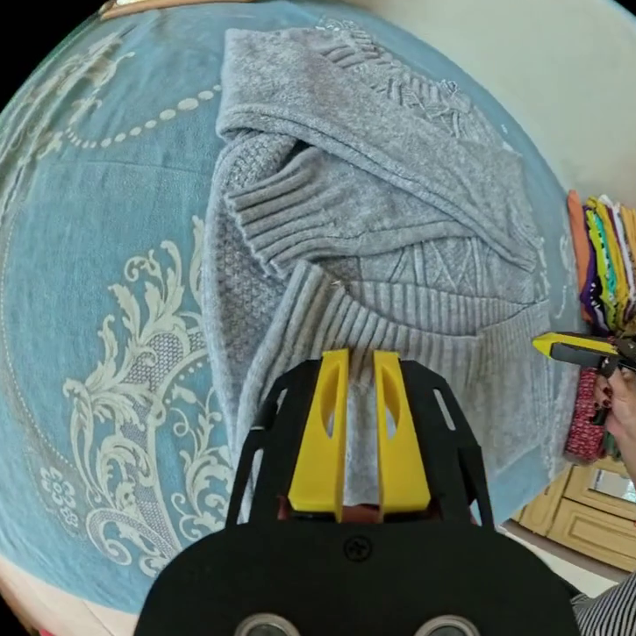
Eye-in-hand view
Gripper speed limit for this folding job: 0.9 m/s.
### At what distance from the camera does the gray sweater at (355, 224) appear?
23.2cm.

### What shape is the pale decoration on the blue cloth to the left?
Curling, leafy scrolls

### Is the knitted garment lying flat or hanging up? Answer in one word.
Lying

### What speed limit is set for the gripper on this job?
0.9 m/s

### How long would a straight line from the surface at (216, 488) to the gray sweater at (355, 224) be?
28.3cm.

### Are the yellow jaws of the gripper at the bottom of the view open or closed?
The gripper is open, with a gap between its two yellow jaws.

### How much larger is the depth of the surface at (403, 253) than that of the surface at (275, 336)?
7.0cm.

